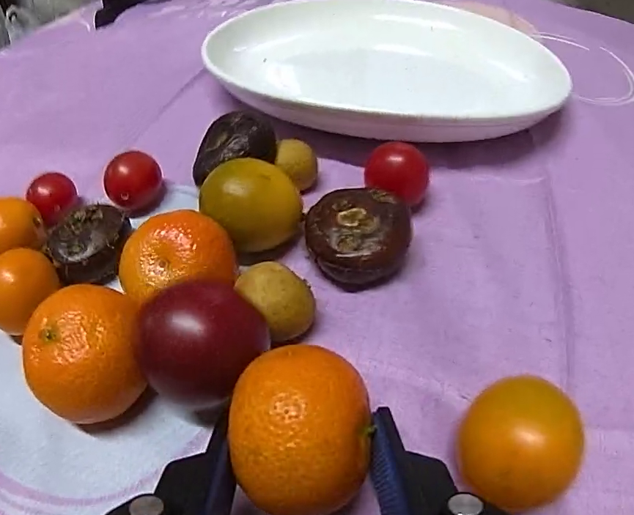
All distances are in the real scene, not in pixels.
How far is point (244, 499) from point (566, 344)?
0.413 feet

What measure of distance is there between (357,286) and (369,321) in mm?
17

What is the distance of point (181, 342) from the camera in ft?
0.351

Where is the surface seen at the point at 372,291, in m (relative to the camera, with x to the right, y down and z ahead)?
(0.021, 0.013, 0.170)

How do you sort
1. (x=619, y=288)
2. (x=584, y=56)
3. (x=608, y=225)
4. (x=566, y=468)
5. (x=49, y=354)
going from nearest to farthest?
(x=566, y=468) < (x=49, y=354) < (x=619, y=288) < (x=608, y=225) < (x=584, y=56)

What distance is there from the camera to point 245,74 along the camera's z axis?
300 mm

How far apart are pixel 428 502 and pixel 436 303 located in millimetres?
99

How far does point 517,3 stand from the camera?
17.58 inches

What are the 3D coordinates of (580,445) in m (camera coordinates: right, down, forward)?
(0.070, 0.047, 0.096)

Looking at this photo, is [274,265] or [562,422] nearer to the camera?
[562,422]

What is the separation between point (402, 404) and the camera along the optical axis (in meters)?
0.136

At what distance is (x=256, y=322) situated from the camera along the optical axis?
11.8cm

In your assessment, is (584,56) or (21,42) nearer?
(584,56)

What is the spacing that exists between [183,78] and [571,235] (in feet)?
0.926

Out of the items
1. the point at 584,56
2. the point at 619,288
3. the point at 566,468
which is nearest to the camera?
the point at 566,468

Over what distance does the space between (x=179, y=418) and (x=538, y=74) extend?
318 millimetres

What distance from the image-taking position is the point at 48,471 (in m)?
0.119

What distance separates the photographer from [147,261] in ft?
0.482

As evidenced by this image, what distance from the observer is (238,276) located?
0.521 feet

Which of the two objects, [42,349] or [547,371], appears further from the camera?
[547,371]

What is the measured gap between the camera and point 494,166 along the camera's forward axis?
229 millimetres

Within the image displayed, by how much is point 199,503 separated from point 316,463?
28mm

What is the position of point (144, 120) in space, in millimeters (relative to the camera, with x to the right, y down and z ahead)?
(-112, -93, 273)
